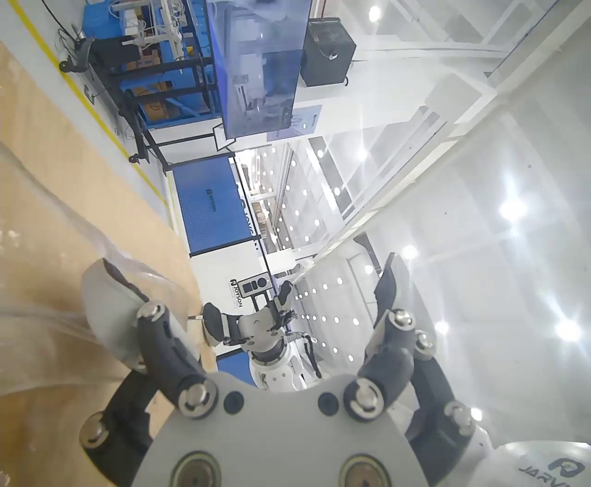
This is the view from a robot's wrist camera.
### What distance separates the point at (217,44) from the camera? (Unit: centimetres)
approx. 167.3 centimetres

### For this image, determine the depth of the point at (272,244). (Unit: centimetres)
approx. 661.7 centimetres

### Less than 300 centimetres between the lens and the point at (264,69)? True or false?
true

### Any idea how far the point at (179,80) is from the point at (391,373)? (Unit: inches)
approx. 112.0 inches

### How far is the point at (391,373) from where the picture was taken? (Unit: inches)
approx. 2.6 inches

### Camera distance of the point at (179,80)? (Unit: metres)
approx. 2.100 metres

